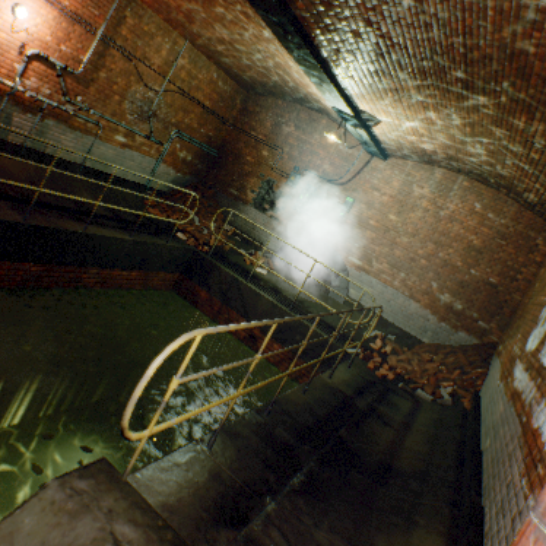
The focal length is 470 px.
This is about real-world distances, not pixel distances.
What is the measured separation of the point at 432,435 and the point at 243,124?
1024cm

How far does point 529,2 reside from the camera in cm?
365

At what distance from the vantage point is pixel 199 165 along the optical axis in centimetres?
1387

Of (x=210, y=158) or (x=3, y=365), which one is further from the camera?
(x=210, y=158)

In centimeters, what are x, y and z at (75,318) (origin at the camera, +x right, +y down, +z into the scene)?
(-394, 83, 963)

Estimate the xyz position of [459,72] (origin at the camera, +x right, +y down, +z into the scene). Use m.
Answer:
(2.42, -2.62, 5.70)

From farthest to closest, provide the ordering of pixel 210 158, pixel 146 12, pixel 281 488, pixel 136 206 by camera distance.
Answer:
1. pixel 210 158
2. pixel 136 206
3. pixel 146 12
4. pixel 281 488

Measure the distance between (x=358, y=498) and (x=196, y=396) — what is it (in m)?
7.39

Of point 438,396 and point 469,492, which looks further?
point 438,396

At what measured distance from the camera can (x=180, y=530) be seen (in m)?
3.47

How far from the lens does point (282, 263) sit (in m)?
13.0

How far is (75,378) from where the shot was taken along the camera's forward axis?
423 inches

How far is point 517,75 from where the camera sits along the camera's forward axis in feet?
16.4

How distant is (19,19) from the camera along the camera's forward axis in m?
7.57

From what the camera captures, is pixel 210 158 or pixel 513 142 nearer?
pixel 513 142

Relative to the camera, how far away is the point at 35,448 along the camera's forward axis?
10.1 m

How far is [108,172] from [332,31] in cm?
721

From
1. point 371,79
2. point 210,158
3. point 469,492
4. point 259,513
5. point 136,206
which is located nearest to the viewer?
point 259,513

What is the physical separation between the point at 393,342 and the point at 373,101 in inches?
232

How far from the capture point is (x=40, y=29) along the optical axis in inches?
312

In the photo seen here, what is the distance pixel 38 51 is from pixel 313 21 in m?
5.42

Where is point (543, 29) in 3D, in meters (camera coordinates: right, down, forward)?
(2.46, -2.21, 3.91)

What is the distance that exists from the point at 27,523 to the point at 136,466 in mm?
9265
